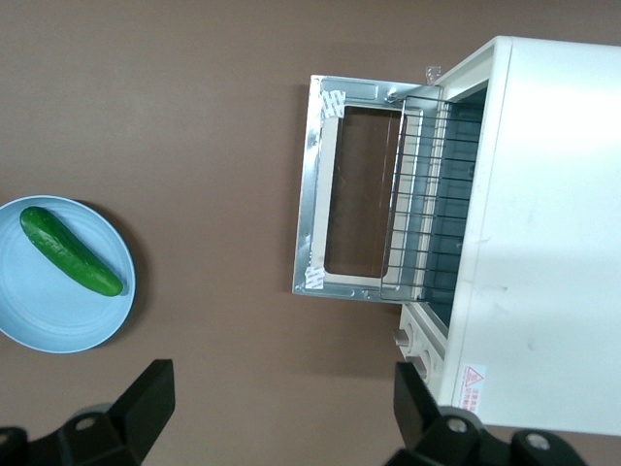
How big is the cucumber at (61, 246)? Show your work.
Real span ≈ 16.1 cm
Opposite edges: (24, 209), (111, 296)
Span in pixels = √((111 - 24)² + (296 - 209)²) = 123 px
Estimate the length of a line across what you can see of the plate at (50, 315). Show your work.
Real span ≈ 22.0 cm
Opposite edges: (67, 199), (67, 351)
Span in pixels = 351 - 199 = 152 px
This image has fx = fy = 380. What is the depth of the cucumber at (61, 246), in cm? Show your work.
Distance = focal length × real span / span in pixels = 380 × 16.1 / 123 = 49.7 cm
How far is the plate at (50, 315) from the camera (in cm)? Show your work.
Distance = focal length × real span / span in pixels = 380 × 22.0 / 152 = 55.0 cm
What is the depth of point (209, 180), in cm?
52.2
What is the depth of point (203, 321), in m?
0.558
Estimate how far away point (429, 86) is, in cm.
46.6
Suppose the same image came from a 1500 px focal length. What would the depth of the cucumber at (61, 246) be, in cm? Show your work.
Distance = focal length × real span / span in pixels = 1500 × 16.1 / 123 = 196.3 cm
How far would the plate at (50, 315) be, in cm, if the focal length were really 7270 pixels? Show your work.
Distance = focal length × real span / span in pixels = 7270 × 22.0 / 152 = 1052.2 cm
